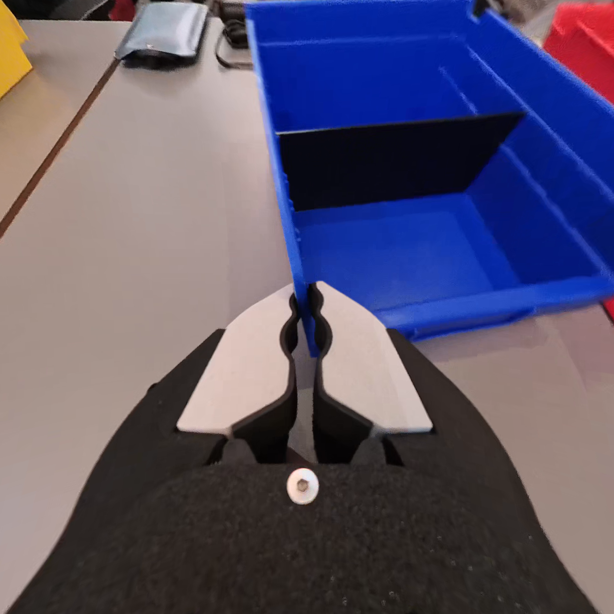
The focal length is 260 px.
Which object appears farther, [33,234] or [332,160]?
[33,234]

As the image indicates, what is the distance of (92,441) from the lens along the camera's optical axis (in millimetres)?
166

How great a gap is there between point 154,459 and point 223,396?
20 mm

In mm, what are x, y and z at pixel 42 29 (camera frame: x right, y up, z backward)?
(-458, 480, -446)

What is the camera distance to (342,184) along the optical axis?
0.228 m

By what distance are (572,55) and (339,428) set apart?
366mm

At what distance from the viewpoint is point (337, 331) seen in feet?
0.306

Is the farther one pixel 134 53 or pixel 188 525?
pixel 134 53

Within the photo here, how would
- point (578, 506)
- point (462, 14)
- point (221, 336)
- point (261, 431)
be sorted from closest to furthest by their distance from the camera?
point (261, 431) < point (221, 336) < point (578, 506) < point (462, 14)

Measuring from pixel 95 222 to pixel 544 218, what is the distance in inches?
15.17

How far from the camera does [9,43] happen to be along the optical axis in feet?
1.159

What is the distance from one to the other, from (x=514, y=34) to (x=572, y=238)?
17.3 centimetres

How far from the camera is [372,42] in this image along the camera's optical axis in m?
0.246

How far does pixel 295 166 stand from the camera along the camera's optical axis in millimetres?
203

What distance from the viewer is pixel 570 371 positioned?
0.618ft

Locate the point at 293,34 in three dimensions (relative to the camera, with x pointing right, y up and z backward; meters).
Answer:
(-0.012, 0.246, -0.233)

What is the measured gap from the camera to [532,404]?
7.00 inches

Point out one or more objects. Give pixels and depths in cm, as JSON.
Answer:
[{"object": "black divider", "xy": [382, 166], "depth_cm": 21.7}, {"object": "dark pouch", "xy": [162, 33], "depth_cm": 38.2}, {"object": "blue bin", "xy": [432, 252], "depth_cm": 23.4}]
